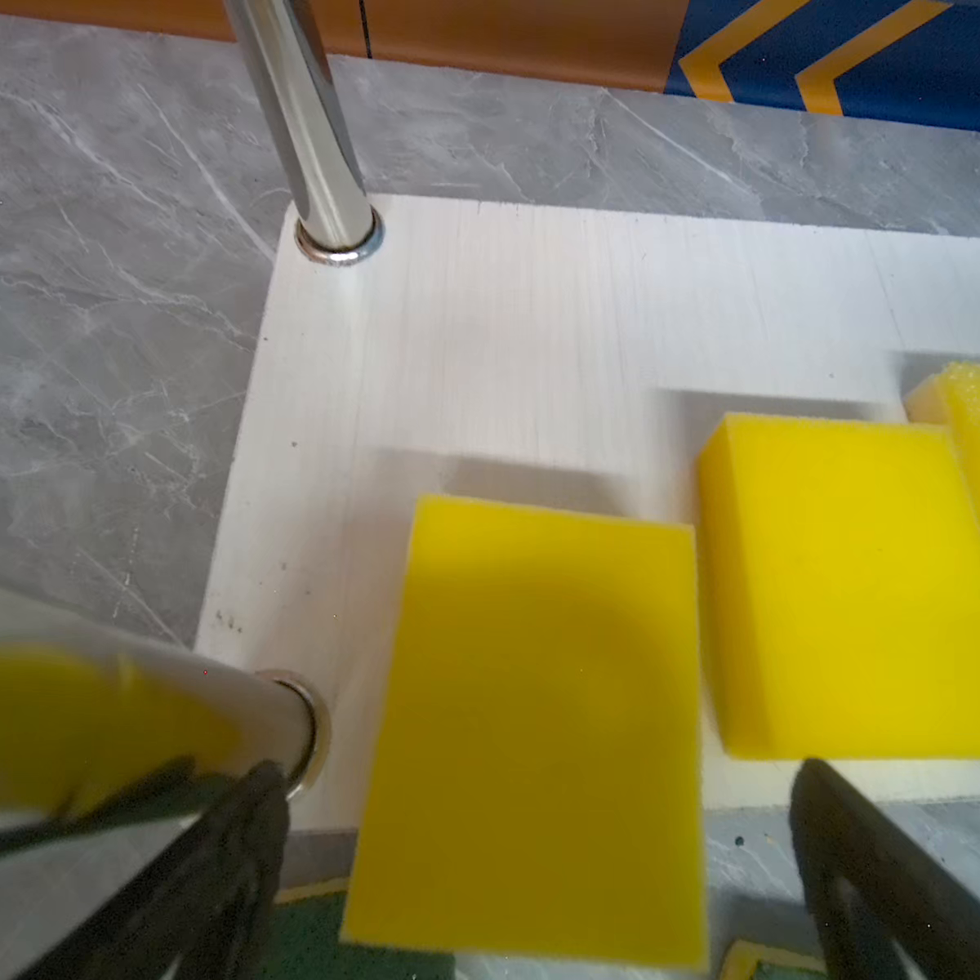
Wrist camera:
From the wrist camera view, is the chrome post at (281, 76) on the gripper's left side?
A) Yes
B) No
A
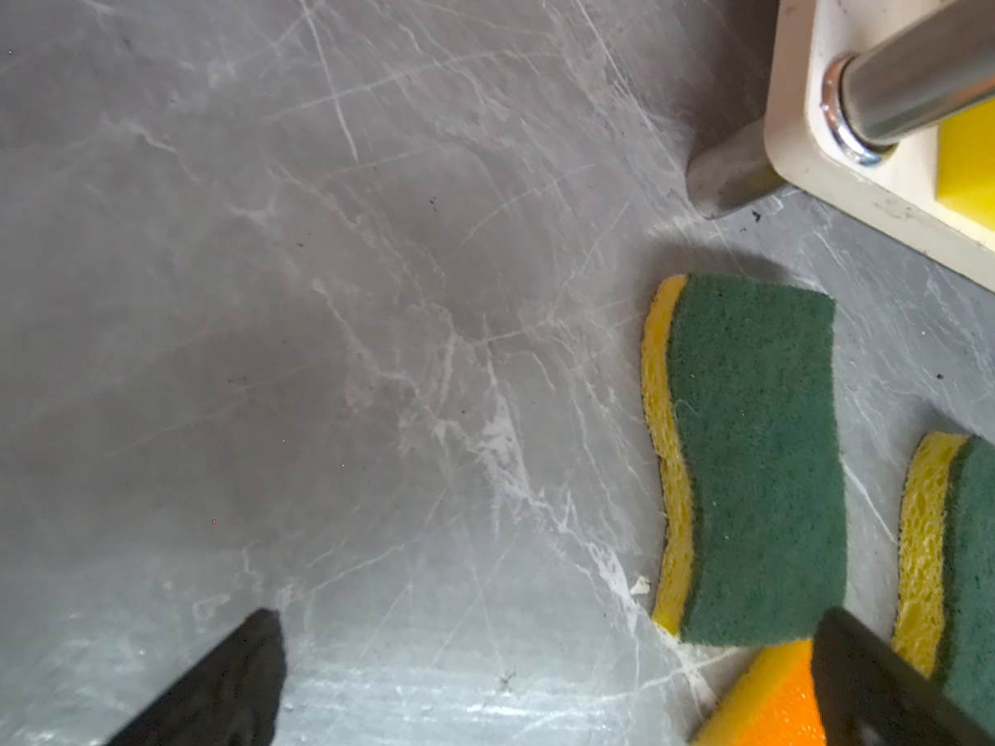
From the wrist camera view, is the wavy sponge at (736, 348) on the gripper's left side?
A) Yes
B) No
B
